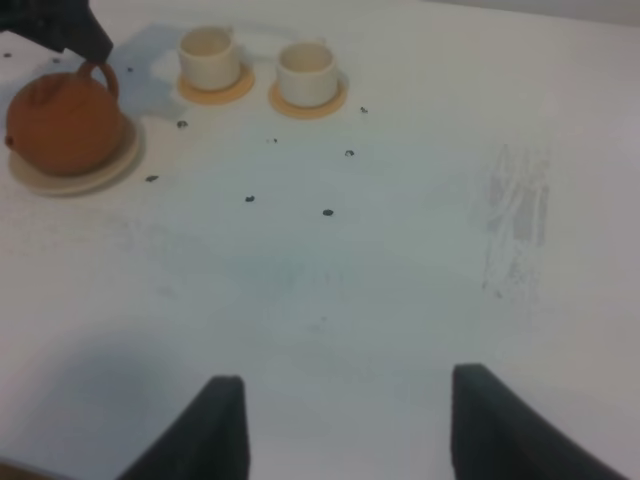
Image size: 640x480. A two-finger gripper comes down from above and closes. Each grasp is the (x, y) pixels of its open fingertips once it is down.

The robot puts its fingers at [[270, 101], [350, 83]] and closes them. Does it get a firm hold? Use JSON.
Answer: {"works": true}

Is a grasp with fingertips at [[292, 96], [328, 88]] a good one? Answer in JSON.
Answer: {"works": false, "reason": "too_narrow"}

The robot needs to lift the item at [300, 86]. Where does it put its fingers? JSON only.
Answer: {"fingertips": [[266, 87], [348, 83]]}

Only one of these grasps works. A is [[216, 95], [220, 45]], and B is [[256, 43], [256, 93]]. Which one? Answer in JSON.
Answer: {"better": "A", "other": "misses"}

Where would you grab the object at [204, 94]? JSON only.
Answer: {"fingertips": [[168, 76], [250, 57]]}

